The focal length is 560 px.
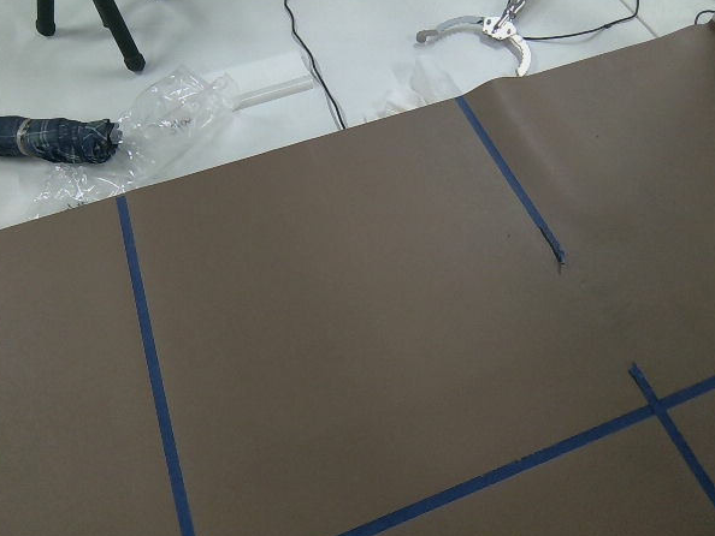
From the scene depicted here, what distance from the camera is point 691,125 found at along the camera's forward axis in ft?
2.08

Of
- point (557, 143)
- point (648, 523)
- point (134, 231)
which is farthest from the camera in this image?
point (557, 143)

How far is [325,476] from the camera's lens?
461 mm

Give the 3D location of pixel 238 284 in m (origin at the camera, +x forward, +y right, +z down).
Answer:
(0.550, -0.116, 0.016)

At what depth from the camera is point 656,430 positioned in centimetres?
47.1

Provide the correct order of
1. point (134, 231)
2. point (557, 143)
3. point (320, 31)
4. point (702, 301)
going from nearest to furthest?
point (702, 301) < point (134, 231) < point (557, 143) < point (320, 31)

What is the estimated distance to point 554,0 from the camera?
0.91 metres

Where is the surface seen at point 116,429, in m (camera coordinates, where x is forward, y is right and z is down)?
(0.484, -0.207, 0.139)

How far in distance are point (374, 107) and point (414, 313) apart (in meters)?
0.39

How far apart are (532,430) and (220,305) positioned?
0.999 feet

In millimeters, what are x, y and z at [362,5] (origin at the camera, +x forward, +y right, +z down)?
(912, 9, -429)

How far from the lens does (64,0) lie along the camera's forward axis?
924 millimetres

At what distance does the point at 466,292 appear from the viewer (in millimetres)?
539

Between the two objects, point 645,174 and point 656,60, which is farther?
point 656,60

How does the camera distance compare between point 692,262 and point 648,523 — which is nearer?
point 648,523

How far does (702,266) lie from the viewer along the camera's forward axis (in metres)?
0.55

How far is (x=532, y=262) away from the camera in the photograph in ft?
1.81

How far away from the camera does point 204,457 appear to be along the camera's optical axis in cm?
47.1

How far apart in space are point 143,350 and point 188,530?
16.4cm

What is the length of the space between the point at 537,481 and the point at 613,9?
31.16 inches

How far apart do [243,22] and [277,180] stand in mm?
425

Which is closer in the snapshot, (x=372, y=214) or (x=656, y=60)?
(x=372, y=214)

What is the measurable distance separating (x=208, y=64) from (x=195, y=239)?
0.40 metres
